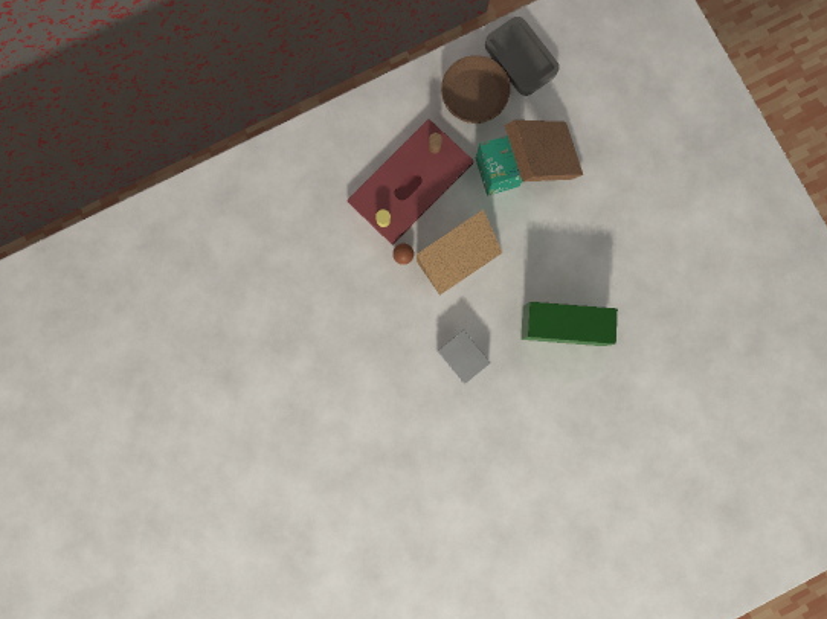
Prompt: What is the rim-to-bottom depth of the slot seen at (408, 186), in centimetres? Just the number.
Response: 1.2

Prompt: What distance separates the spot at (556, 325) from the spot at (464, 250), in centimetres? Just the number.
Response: 14.9

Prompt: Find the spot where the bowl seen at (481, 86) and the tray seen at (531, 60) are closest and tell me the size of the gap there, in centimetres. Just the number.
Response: 0.7

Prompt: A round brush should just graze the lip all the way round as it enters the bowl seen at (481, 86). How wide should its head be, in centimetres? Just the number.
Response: 8.9

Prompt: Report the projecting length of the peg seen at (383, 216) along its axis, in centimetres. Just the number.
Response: 2.0

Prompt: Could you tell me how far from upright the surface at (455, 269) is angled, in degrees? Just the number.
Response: 41

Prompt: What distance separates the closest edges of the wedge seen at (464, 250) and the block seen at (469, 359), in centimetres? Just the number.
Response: 5.5

